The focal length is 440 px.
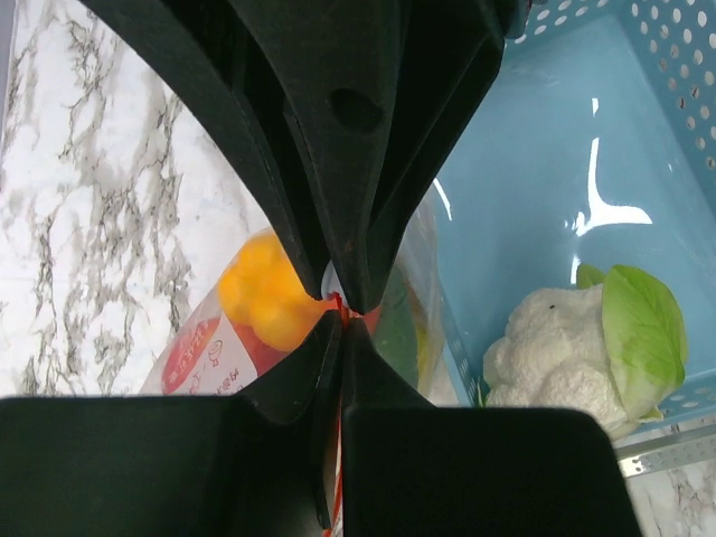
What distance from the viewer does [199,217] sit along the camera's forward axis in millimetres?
400

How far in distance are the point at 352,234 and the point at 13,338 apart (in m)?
0.500

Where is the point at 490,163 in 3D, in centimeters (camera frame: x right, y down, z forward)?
(9.9, -8.4, 33.5)

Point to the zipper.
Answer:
(340, 304)

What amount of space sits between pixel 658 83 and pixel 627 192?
0.254 feet

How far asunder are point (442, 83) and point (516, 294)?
0.840 feet

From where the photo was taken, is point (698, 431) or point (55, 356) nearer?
point (698, 431)

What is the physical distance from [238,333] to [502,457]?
0.197m

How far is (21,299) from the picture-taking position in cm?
44.4

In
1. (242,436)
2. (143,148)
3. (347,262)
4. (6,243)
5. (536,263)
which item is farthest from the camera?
(6,243)

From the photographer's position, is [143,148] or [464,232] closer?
[464,232]

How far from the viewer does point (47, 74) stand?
46.1cm

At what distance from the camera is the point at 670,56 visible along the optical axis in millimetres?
282

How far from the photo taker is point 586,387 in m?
0.205

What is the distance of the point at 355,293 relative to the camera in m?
0.120

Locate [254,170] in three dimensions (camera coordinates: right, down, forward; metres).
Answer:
(-0.022, -0.021, 0.091)

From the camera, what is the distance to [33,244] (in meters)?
0.446

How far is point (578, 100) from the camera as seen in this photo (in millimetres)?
323
